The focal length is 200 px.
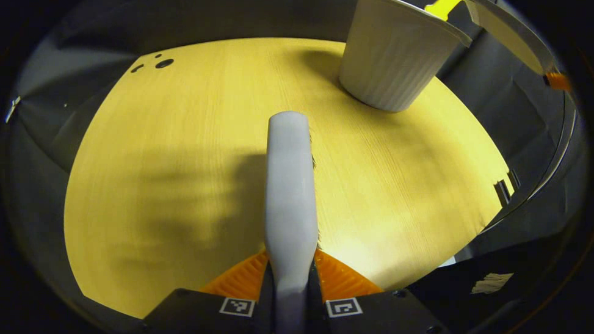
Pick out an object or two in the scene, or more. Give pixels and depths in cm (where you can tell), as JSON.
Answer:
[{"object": "desktop", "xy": [177, 183], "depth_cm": 21.7}, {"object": "garbage bin", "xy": [394, 55], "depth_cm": 23.0}, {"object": "broom", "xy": [290, 195], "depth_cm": 12.3}, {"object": "dustpan", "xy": [507, 30]}]

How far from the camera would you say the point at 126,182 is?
199mm

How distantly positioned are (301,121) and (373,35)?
0.768 feet

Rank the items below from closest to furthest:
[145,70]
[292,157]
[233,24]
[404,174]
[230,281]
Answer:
[230,281] → [292,157] → [404,174] → [145,70] → [233,24]

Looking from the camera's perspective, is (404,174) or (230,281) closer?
(230,281)

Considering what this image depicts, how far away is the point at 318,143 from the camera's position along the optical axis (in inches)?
11.20

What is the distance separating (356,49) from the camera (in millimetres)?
274

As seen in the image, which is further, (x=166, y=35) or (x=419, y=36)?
(x=166, y=35)

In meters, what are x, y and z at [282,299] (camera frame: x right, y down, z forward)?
(-0.008, 0.092, 0.093)

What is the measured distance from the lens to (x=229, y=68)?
364 millimetres

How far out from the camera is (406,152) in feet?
1.01

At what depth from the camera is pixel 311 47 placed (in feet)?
1.56

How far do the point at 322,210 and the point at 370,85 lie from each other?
264 mm

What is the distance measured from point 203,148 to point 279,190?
0.18 m

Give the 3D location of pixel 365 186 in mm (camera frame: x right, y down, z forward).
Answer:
(96, 31, 258)

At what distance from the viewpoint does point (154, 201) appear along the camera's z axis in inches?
7.76

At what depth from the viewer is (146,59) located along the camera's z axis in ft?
1.22

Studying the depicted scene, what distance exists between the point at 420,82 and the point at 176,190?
42.8 centimetres
